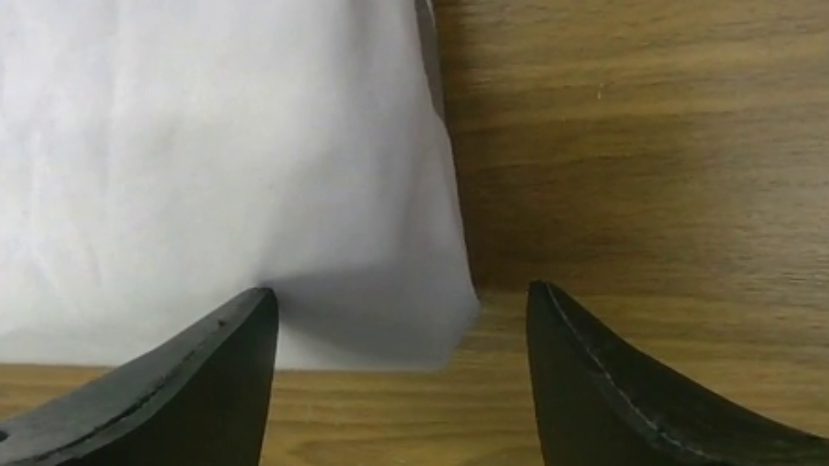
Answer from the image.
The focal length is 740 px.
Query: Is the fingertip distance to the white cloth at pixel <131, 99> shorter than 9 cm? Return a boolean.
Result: True
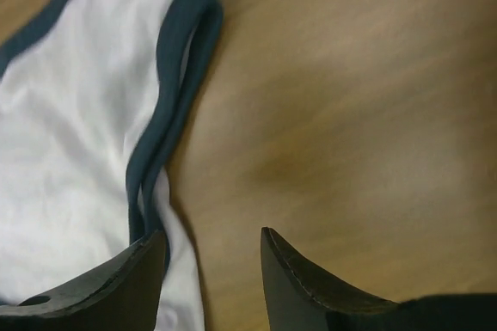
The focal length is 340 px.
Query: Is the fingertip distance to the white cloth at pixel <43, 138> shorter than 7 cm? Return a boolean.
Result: False
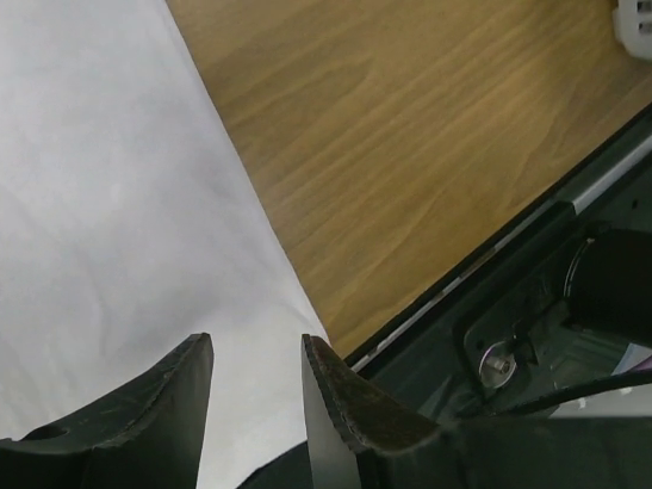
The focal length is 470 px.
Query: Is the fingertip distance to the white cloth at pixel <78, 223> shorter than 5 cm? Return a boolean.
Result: False
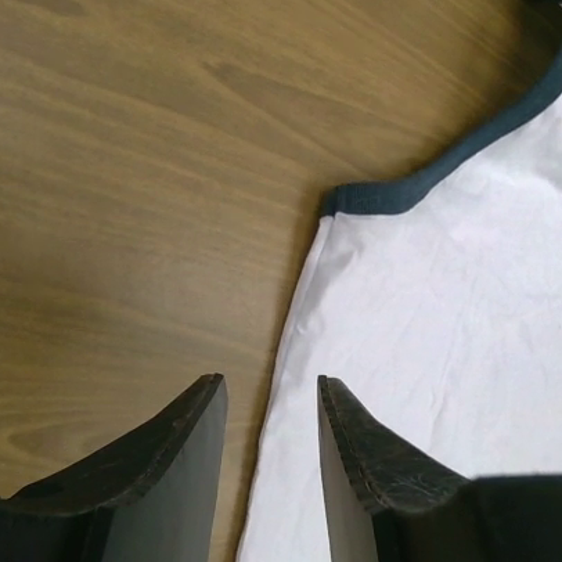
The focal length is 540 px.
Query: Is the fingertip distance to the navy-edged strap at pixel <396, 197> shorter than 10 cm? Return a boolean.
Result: False
